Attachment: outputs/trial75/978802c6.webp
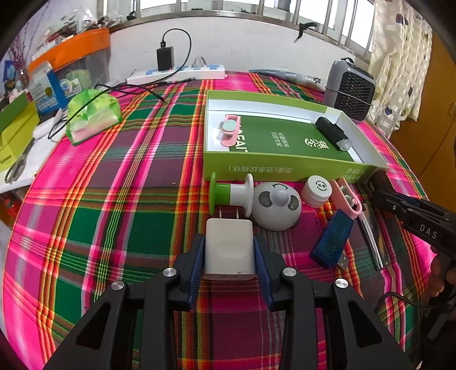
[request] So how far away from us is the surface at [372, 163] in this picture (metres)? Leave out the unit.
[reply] 0.189
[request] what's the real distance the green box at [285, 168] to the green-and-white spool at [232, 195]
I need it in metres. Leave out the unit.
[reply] 0.059
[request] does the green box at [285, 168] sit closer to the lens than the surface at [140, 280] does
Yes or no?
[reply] No.
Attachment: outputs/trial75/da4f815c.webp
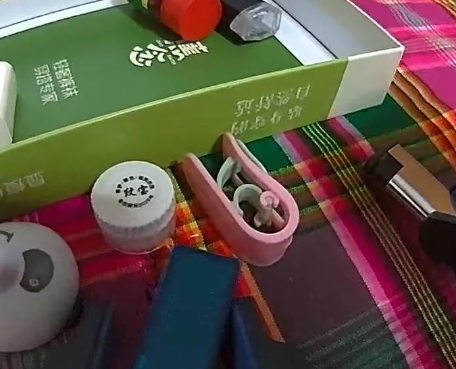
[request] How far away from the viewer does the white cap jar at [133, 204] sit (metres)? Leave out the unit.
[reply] 0.125
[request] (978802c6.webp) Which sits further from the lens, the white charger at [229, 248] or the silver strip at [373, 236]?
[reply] silver strip
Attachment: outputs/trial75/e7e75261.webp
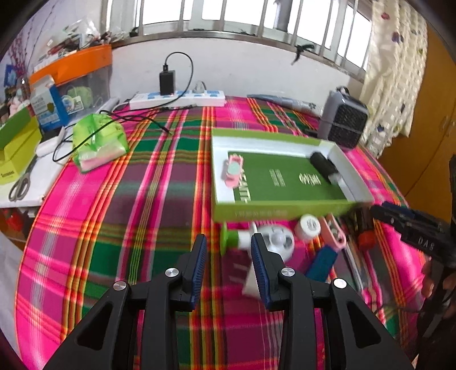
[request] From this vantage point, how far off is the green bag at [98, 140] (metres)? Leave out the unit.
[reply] 0.205
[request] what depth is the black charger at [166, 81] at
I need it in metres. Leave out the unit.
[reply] 0.357
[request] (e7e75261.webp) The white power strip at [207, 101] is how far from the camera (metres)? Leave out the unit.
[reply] 0.393
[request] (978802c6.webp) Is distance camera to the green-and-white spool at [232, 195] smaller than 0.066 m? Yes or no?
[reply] No.
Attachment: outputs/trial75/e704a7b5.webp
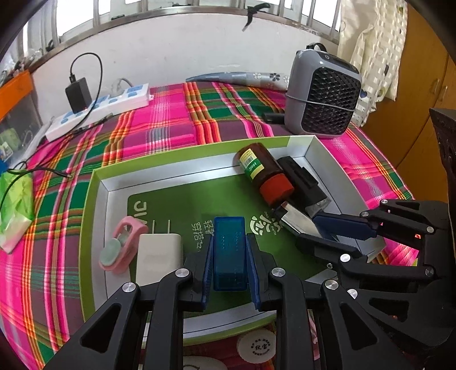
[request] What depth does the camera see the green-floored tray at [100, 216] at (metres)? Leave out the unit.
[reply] 0.128
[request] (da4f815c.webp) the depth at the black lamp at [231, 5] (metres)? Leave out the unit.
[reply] 0.202
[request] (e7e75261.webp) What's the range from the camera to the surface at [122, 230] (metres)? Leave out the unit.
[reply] 0.167
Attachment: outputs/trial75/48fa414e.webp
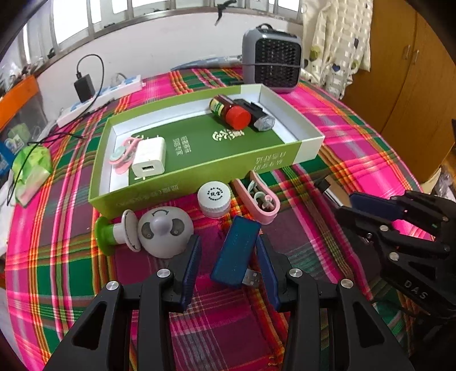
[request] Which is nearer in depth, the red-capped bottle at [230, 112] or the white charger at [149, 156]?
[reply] white charger
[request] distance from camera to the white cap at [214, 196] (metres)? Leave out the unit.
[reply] 0.137
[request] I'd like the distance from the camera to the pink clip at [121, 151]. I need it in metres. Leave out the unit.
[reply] 0.163
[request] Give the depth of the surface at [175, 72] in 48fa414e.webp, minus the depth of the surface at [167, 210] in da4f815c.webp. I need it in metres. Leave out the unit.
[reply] 0.266
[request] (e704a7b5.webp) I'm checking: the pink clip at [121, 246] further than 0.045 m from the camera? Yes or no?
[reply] Yes.
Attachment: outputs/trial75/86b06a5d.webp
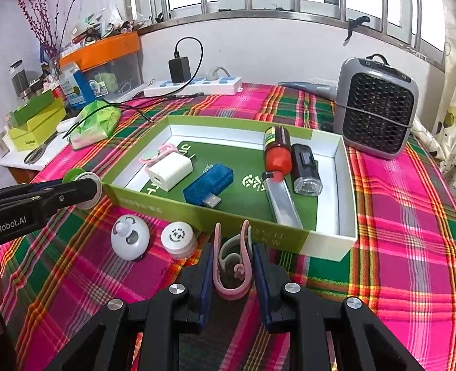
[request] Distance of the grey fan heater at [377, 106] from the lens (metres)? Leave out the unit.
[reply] 0.193
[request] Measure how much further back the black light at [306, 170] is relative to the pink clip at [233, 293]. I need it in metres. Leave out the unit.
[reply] 0.097
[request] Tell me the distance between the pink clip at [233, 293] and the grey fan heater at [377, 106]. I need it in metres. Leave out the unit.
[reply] 0.263
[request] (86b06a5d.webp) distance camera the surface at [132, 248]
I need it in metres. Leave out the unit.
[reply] 0.149
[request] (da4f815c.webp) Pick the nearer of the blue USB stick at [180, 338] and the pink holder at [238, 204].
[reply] blue USB stick
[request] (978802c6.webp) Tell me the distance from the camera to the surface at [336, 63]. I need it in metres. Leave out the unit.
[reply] 0.217
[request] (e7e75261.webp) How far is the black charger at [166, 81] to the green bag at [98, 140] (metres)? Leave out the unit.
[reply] 0.256
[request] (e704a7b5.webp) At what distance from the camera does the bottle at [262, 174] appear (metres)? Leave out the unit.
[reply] 0.150
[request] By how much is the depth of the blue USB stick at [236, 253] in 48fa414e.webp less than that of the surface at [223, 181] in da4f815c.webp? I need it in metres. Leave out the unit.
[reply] 0.028
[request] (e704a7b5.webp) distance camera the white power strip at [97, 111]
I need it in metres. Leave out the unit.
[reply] 0.234
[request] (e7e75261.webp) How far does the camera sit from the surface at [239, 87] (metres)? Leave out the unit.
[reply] 0.565
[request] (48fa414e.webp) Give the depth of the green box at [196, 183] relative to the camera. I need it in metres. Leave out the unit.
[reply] 0.148
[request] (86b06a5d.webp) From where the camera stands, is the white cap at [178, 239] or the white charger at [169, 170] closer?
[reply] white cap
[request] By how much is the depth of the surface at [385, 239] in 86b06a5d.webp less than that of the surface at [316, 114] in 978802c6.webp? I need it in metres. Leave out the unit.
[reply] 0.103
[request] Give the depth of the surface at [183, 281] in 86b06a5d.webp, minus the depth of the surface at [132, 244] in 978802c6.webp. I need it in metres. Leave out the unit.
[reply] -0.038
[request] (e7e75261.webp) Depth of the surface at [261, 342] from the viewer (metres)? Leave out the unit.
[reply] 0.109
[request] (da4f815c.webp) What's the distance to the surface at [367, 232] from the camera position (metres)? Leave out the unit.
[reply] 0.150
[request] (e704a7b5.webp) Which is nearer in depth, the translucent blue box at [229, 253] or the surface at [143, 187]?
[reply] translucent blue box at [229, 253]
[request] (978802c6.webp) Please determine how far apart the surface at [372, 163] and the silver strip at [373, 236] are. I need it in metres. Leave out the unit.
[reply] 0.125
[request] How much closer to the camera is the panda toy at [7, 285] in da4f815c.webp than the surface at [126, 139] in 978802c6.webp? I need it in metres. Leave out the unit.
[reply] 0.096
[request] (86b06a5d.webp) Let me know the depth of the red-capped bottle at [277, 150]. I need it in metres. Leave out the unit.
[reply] 0.206
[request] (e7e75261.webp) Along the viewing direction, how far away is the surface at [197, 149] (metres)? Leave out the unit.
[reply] 0.270
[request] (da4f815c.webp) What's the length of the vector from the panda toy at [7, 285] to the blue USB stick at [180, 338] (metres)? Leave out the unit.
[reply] 0.051
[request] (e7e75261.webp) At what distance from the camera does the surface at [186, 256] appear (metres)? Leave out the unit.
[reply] 0.089
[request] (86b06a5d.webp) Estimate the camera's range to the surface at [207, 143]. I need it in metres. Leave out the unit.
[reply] 0.272
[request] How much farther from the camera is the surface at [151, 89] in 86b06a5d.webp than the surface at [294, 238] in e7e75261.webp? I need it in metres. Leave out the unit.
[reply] 0.281
